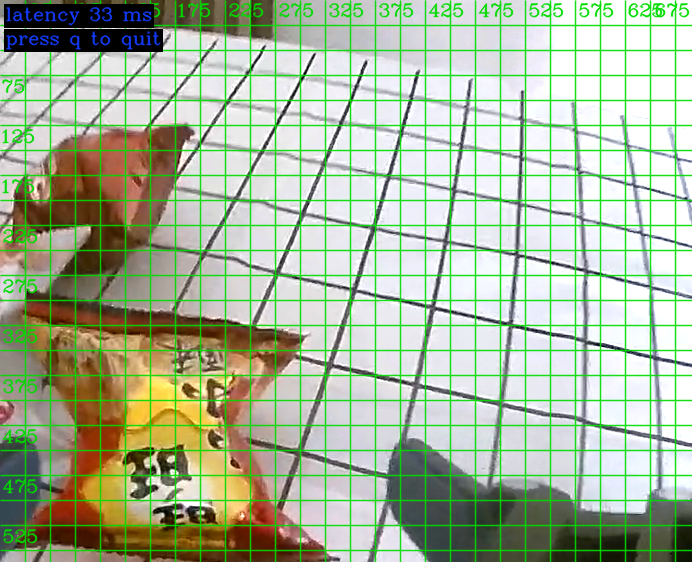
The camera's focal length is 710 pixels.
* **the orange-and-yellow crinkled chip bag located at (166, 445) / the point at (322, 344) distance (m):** 0.117
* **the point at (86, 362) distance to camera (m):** 0.218
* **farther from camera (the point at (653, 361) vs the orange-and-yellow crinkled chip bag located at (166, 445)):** point at (653, 361)
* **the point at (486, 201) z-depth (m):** 0.390
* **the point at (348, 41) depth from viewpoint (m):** 1.145
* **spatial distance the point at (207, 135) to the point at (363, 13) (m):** 0.785
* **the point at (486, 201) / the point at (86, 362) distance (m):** 0.246
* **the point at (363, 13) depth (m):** 1.107
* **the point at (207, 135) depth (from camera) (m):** 0.413
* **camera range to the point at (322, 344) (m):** 0.309
